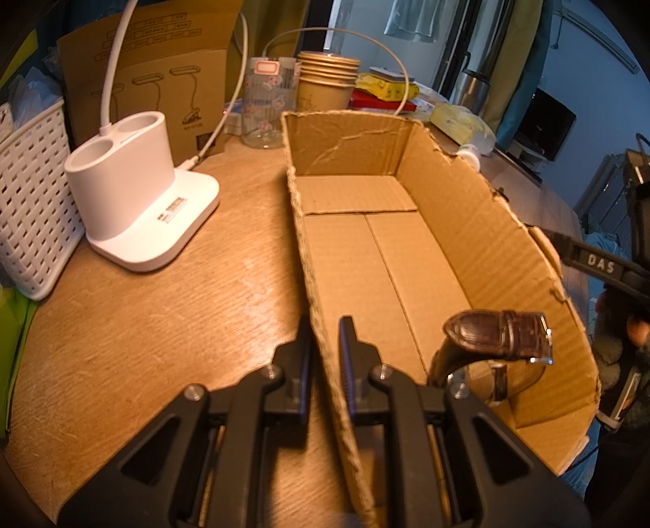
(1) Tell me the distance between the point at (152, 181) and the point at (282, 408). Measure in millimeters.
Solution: 176mm.
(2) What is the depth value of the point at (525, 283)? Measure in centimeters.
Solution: 11.0cm.
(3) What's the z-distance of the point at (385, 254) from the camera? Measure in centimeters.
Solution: 17.4cm.
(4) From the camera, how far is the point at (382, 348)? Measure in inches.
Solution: 5.1in.
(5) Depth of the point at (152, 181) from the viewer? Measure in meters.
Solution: 0.149m.
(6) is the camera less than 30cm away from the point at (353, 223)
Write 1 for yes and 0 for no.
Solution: 1
